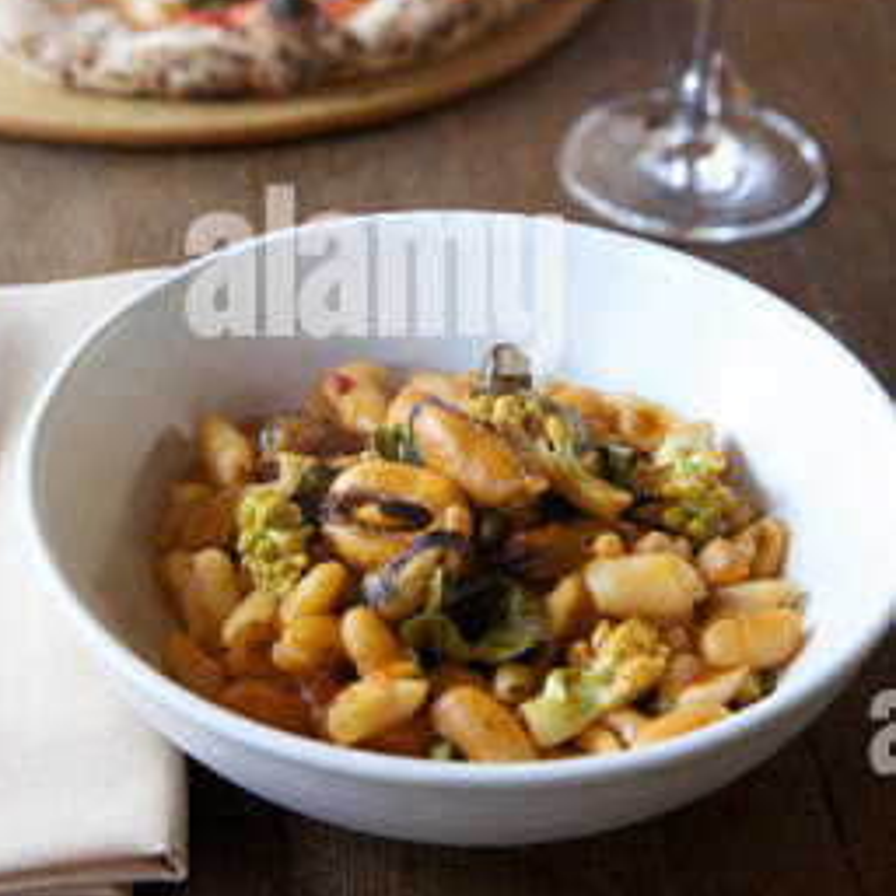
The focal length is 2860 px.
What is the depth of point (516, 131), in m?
1.007
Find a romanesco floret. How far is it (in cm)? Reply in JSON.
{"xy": [596, 680], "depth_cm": 65.0}
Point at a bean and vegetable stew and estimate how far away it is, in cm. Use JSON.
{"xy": [470, 572], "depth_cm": 67.2}
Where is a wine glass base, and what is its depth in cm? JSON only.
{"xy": [691, 169], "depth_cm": 97.0}
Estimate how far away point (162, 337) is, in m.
0.755
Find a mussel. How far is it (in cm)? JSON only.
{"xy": [386, 509], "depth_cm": 67.7}
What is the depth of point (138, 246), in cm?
92.7
